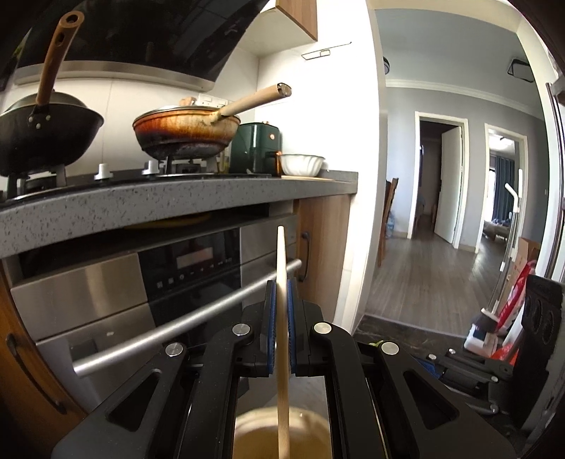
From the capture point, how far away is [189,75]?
63.5cm

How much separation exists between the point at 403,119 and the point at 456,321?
2.94 metres

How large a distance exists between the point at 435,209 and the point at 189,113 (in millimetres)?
4889

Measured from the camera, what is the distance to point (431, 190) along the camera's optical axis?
3849 mm

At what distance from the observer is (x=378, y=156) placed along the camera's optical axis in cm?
77.5

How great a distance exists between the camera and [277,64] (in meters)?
0.93

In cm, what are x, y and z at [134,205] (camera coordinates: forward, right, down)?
(19.6, -16.1, -3.1)

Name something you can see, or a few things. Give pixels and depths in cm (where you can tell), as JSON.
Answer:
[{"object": "steel oven", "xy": [198, 282], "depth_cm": 32.7}, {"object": "black wok", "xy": [42, 138]}, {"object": "pale wooden chopstick", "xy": [281, 268]}, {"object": "grey speckled counter", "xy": [141, 208], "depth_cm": 20.4}, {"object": "white fluted bowl", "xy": [302, 164], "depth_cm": 80.0}, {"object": "dark green appliance", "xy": [256, 148], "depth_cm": 88.9}]

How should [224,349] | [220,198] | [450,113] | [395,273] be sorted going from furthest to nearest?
[450,113], [395,273], [220,198], [224,349]

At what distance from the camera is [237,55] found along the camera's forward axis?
0.86m

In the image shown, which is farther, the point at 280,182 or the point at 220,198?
the point at 280,182

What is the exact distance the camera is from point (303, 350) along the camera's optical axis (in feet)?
0.25

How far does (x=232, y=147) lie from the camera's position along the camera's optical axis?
36.90 inches

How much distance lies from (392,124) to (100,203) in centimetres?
361.8

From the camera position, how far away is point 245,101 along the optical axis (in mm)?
370

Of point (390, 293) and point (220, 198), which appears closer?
point (220, 198)

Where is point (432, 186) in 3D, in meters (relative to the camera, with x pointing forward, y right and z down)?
(3.806, 3.216, -1.007)

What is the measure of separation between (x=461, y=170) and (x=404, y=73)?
1787mm
